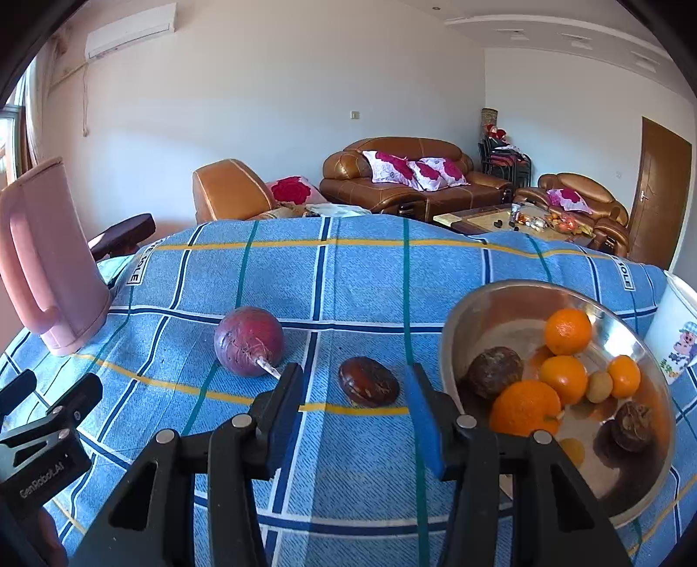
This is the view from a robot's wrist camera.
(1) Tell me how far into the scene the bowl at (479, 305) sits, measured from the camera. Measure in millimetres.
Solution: 203 millimetres or so.
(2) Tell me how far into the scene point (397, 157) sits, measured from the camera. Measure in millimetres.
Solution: 2392 millimetres or so.
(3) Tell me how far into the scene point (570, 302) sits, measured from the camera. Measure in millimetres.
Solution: 203 millimetres or so.
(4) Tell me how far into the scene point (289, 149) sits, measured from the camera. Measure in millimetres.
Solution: 2119 millimetres or so.
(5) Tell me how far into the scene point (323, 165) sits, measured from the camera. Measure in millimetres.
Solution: 2369 millimetres or so.
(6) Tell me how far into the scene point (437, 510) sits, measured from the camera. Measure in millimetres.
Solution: 106 millimetres or so.
